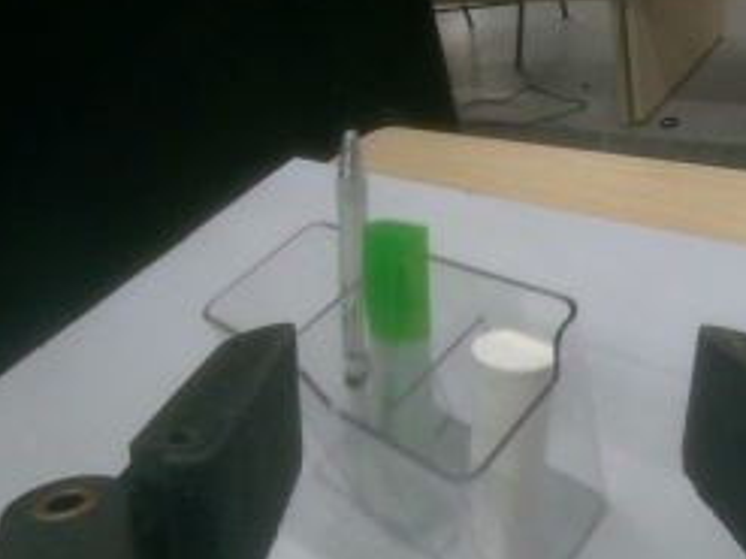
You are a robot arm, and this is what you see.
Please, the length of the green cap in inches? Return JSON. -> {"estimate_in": 1.6}
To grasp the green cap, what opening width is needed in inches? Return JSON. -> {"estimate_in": 0.9}
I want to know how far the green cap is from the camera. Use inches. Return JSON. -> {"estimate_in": 8.7}
